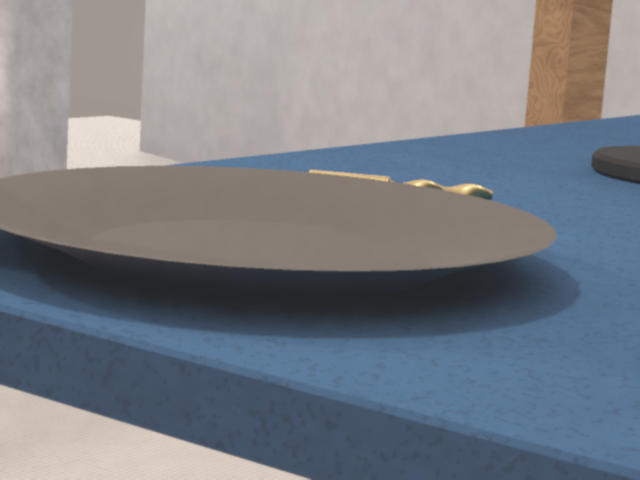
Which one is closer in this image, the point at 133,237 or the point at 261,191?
the point at 133,237

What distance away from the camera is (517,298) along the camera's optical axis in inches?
23.14

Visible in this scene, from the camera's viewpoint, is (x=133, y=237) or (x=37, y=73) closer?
(x=133, y=237)

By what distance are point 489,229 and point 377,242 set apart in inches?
2.05

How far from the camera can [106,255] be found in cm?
52.2

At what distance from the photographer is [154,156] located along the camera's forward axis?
5.652 metres

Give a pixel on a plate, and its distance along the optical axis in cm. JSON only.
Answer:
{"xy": [264, 229], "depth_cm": 68.2}

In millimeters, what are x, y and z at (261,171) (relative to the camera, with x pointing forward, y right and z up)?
(748, -30, 35)

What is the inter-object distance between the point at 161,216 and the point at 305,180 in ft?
0.287

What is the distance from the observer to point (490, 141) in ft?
3.818

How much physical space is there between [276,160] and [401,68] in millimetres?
3566

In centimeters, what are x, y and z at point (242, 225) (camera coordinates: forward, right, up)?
(68.9, -3.7, 0.7)

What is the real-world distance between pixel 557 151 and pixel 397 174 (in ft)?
0.771

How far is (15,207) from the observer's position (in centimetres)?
63.1

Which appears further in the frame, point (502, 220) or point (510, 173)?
point (510, 173)

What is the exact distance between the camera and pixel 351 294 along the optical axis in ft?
1.846

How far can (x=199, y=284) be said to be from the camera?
547 mm

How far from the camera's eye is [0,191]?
2.112 ft
